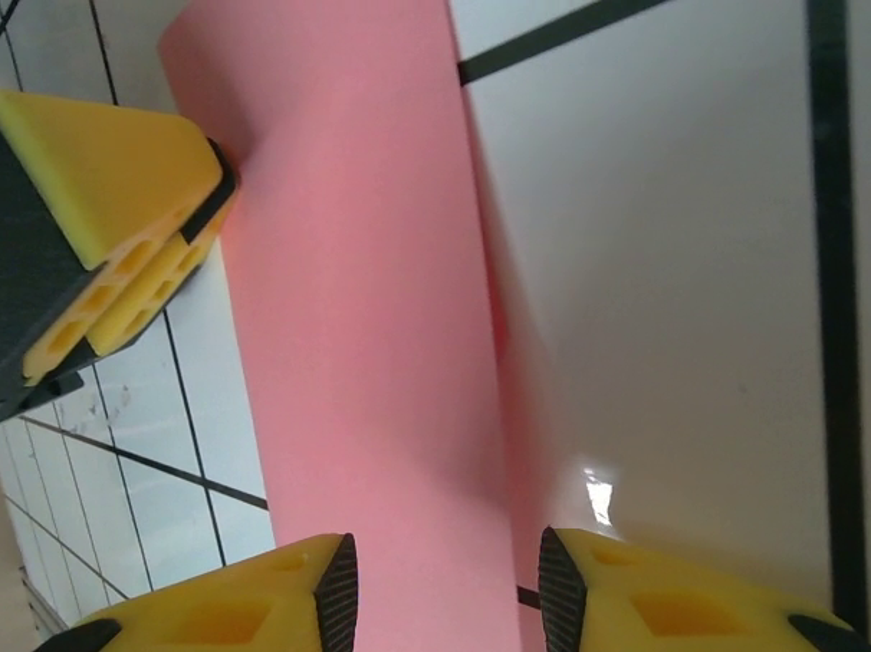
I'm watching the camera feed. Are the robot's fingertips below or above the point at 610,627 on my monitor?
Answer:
above
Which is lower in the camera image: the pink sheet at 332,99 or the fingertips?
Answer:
the fingertips
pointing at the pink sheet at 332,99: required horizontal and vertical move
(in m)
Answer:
0.024 left and 0.067 up
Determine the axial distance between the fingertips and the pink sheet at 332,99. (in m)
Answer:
0.063
